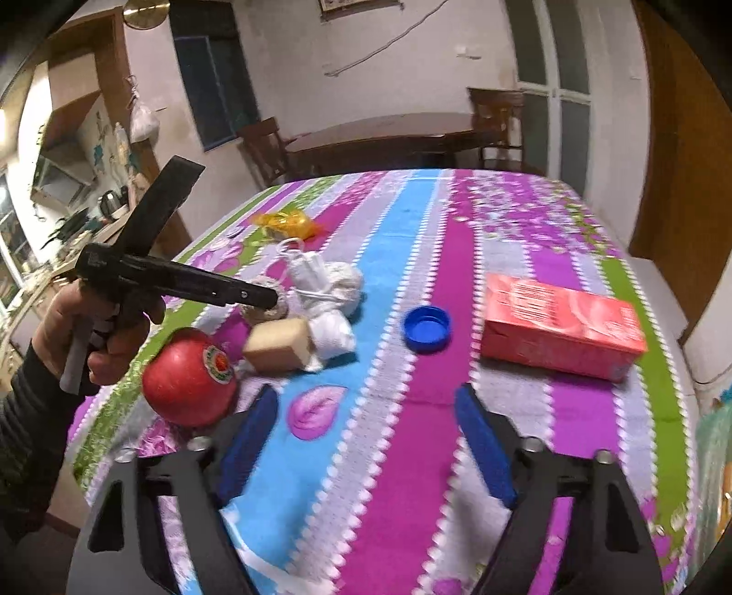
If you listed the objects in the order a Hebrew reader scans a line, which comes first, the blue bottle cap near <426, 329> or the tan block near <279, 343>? the blue bottle cap
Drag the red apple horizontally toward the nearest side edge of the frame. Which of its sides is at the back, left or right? right
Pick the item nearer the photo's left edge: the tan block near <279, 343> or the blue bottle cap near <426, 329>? the tan block
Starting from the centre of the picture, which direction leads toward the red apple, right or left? left
